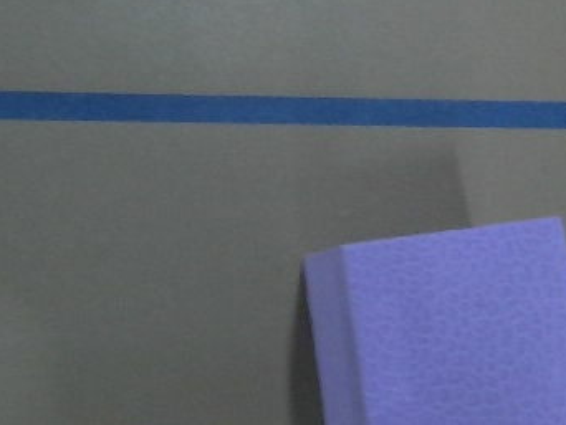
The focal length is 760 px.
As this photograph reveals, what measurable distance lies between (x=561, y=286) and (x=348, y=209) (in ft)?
0.266

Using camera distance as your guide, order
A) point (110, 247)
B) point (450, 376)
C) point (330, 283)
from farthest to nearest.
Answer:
point (110, 247) > point (330, 283) > point (450, 376)

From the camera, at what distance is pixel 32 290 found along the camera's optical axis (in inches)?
10.32

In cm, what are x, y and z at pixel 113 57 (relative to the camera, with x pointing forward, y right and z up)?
(27.4, -6.2, 5.7)

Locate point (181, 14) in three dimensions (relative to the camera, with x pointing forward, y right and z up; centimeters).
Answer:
(27.9, -3.8, 7.4)

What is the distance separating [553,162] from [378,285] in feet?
0.356

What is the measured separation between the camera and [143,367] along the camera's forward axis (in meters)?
0.265

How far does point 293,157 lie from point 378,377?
9.1cm

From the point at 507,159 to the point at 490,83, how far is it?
0.096ft

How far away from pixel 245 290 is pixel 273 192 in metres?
0.036

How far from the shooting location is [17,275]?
0.859 feet

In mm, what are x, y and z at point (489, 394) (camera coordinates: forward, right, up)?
(221, 56, -50)

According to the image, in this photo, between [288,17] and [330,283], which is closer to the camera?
[330,283]

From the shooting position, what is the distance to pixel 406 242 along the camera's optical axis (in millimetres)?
227

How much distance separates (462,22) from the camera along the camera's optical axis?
0.966ft

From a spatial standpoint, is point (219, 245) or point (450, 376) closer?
point (450, 376)

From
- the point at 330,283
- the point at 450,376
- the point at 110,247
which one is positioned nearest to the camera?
the point at 450,376

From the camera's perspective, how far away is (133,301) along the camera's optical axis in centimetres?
26.7

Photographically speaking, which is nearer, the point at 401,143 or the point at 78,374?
the point at 78,374

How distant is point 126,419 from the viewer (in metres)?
0.263

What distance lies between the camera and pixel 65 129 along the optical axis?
26.9cm

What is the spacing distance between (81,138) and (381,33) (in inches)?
4.68

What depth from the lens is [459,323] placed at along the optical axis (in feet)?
0.732
